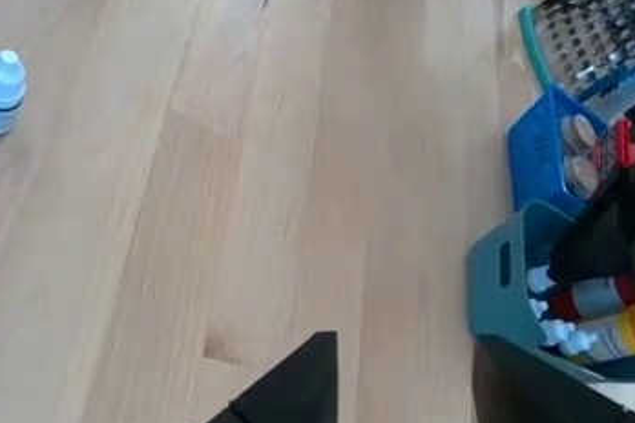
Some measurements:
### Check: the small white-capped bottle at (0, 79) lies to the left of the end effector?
Yes

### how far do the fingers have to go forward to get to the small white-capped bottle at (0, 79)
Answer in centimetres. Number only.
15

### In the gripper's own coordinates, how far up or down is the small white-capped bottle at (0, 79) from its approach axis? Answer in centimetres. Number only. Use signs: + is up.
4

